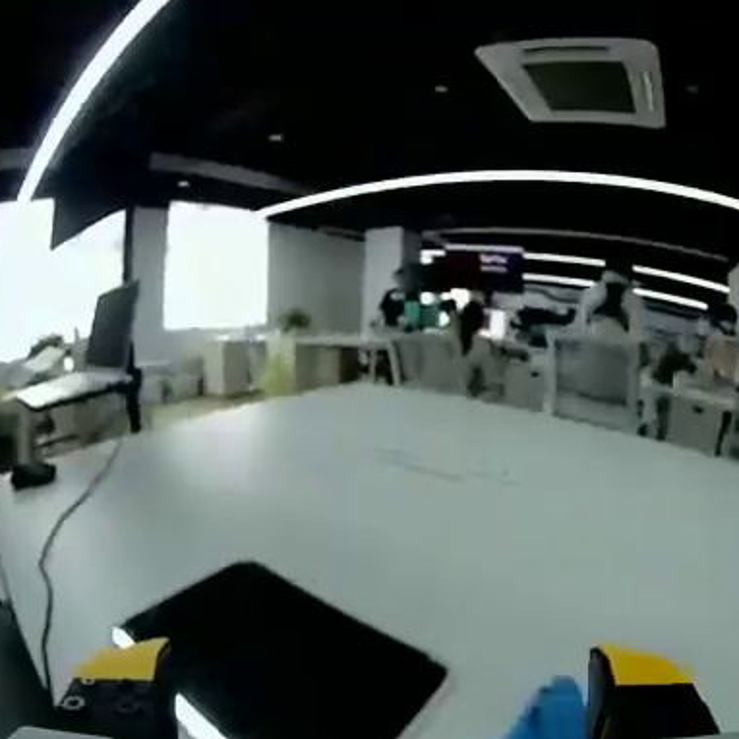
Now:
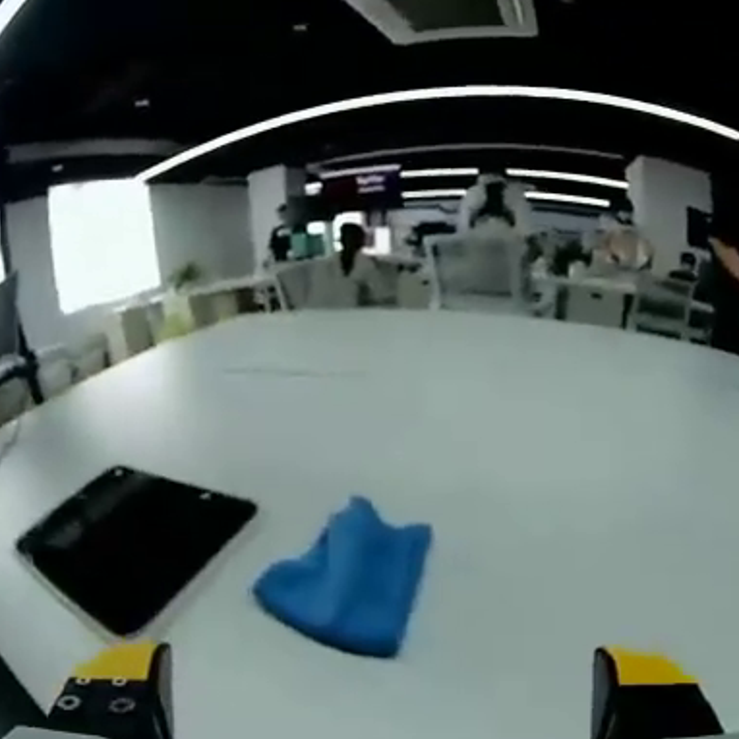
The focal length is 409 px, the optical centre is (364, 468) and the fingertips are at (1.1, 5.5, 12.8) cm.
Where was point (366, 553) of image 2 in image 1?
out of view
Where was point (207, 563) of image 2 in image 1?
[398, 737]
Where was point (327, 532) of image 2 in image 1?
[538, 713]
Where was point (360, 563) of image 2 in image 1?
out of view
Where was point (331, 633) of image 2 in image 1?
out of view
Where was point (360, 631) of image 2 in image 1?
out of view
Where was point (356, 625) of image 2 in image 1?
out of view
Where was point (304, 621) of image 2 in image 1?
out of view
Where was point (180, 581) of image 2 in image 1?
out of view
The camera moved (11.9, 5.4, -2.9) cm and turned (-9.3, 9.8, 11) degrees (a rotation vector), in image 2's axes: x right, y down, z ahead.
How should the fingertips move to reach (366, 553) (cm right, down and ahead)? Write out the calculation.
Match in image 1: out of view, so can't triangulate
Estimated depth ≈ 25.2 cm
Right of the camera = (x - centre x) × depth / focal length = (366 - 364) × 25.2 / 409 = 0.1 cm
Down from the camera = (y - centre y) × depth / focal length = (553 - 468) × 25.2 / 409 = 5.2 cm
Offset = (right, down, depth) - fingertips = (0.1, 5.2, 25.2) - (1.1, 5.5, 12.8) = (-1.0, -0.3, 12.4) cm
If I closed now, would that point be between the fingertips? no
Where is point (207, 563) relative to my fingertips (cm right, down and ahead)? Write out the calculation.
Match in image 1: (398, 737)
Lens distortion: too large to triangulate
Estimated depth ≈ 26.4 cm
Right of the camera ≈ -10.9 cm
Down from the camera ≈ 6.6 cm
Offset = (right, down, depth) - fingertips = (-10.9, 6.6, 26.4) - (1.1, 5.5, 12.8) = (-12.0, 1.1, 13.6) cm
If I closed now, would that point be between the fingertips? no
